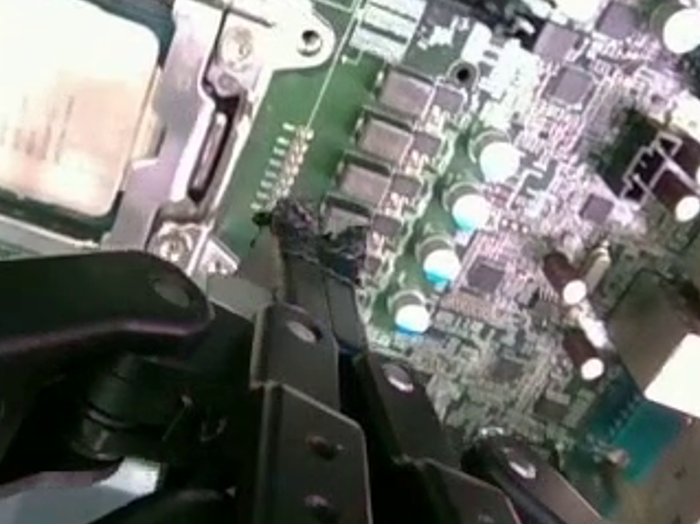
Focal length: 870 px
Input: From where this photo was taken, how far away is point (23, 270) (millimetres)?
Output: Approx. 96 mm.
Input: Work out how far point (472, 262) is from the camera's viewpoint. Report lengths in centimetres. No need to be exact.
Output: Approx. 21 cm.
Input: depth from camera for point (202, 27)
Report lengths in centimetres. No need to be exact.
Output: Approx. 17 cm.
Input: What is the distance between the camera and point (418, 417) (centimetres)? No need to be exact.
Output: Approx. 12 cm.
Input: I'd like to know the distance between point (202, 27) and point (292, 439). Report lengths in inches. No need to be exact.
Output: Approx. 4 in.
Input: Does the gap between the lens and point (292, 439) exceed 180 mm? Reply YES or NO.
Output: NO.
